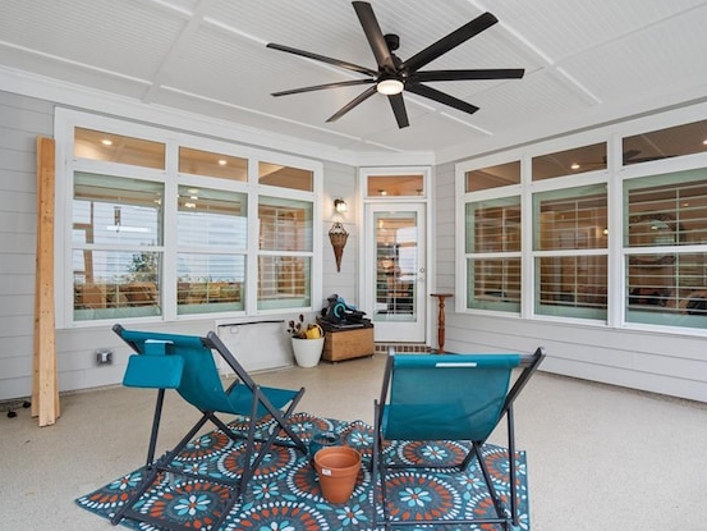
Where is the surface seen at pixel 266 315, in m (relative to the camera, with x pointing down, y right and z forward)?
(0.61, -1.06, 5.03)

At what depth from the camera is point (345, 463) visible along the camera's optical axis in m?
2.13

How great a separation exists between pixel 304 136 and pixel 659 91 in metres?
3.73

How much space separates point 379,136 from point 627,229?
291 centimetres

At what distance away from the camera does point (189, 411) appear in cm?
342

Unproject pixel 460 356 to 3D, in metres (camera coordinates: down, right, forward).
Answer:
(0.40, 0.47, 1.78)

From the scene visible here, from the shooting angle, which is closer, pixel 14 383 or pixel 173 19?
pixel 173 19

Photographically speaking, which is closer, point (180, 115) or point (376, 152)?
point (180, 115)

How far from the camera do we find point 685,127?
3.60m

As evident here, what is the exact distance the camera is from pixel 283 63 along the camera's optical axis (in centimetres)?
337

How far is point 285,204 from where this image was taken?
207 inches

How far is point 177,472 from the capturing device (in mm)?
2193

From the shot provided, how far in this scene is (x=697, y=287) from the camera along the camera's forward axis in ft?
11.7

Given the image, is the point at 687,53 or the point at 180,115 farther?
the point at 180,115

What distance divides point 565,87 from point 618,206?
50.4 inches

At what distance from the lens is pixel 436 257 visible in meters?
5.70

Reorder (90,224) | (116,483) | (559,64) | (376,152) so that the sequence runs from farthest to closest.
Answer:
(376,152) > (90,224) > (559,64) > (116,483)

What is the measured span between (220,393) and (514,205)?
13.4 ft

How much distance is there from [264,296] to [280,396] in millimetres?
2556

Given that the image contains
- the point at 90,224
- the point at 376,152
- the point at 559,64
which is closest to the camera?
the point at 559,64

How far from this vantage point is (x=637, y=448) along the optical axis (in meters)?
2.70

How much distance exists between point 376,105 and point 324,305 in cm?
267

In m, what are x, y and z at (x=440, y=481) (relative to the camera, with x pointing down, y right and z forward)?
(1.21, 0.49, 2.28)
